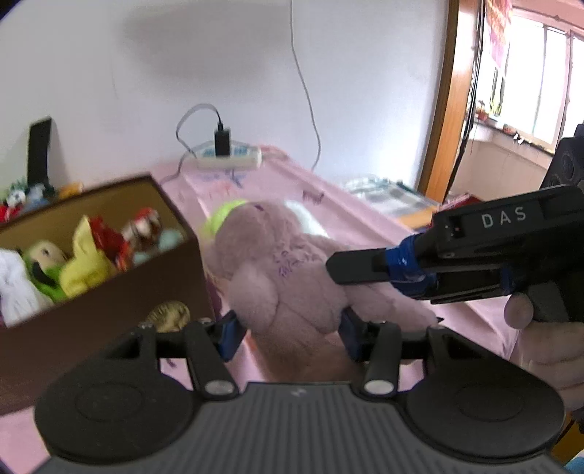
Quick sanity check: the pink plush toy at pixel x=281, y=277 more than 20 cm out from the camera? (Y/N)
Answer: N
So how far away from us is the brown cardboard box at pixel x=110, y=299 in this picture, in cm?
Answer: That's 14.7 cm.
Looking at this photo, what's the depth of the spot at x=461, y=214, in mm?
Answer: I'd estimate 92 mm.
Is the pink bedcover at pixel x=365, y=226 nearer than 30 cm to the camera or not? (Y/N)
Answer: N
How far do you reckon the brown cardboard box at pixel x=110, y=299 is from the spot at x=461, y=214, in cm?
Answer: My estimate is 20.3 cm.
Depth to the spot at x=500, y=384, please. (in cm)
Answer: About 5.0 cm.
